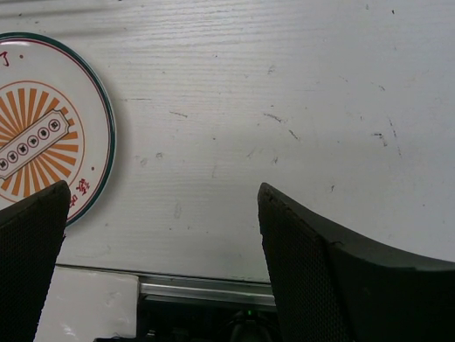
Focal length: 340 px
I need to move sideways to line up with the sunburst plate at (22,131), and the move is 13.7cm left.
The remaining forward travel before the fingers are even with the sunburst plate is 13.0cm.
